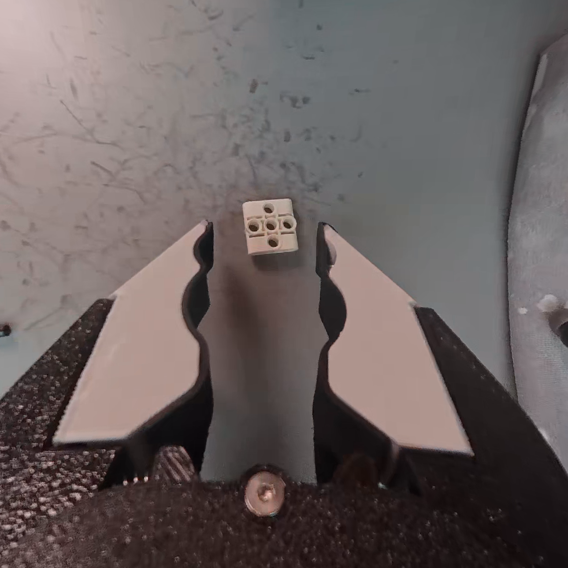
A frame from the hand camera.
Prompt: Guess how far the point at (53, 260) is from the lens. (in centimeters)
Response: I'd estimate 14.8cm.

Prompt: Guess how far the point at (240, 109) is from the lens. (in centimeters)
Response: I'd estimate 17.2cm.

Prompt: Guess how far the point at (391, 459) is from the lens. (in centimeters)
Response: I'd estimate 6.7cm.

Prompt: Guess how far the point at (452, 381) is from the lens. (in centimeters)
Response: I'd estimate 7.7cm.

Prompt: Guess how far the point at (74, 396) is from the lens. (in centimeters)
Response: I'd estimate 6.8cm.

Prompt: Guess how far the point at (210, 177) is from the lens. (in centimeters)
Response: I'd estimate 16.6cm.

